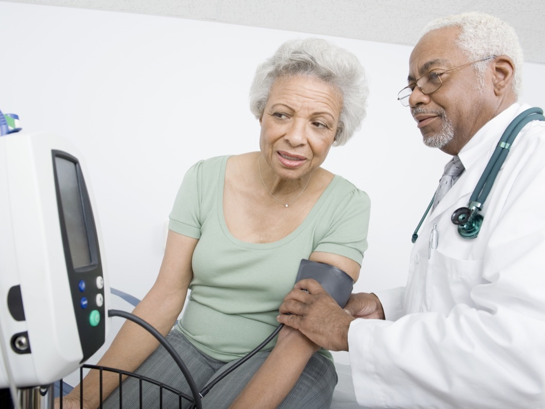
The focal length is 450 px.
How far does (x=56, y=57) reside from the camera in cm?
257

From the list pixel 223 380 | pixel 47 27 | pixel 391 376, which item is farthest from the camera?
pixel 47 27

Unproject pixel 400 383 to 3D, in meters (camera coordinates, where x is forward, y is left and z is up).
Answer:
(0.91, -0.26, -0.36)

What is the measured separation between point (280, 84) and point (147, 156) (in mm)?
1556

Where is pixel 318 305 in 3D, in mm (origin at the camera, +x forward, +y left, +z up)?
(1047, -107, -236)

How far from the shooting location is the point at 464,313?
865mm

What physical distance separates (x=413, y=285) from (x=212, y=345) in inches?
22.6

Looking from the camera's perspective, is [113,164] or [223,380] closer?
[223,380]

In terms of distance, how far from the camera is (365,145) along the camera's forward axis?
2.85m

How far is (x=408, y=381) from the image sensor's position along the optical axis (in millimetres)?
897

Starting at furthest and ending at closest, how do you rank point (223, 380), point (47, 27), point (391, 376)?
1. point (47, 27)
2. point (223, 380)
3. point (391, 376)

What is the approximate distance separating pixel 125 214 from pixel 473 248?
205cm

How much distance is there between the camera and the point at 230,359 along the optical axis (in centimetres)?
123

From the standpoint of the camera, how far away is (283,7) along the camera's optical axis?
8.16 feet

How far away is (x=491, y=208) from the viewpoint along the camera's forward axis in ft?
3.27

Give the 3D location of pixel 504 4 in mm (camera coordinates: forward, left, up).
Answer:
(2350, -1202, 1035)

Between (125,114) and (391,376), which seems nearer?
(391,376)

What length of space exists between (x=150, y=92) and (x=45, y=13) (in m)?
0.74

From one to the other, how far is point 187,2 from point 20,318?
233cm

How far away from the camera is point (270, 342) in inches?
47.5

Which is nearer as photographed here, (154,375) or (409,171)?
(154,375)

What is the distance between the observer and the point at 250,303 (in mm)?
1244

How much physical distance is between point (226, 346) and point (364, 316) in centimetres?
46
